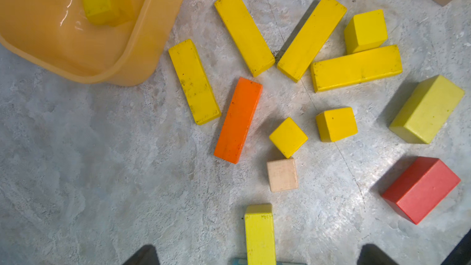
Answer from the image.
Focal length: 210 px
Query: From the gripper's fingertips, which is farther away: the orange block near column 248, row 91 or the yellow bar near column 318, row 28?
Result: yellow bar
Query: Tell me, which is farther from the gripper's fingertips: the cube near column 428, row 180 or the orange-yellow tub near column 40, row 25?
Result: orange-yellow tub
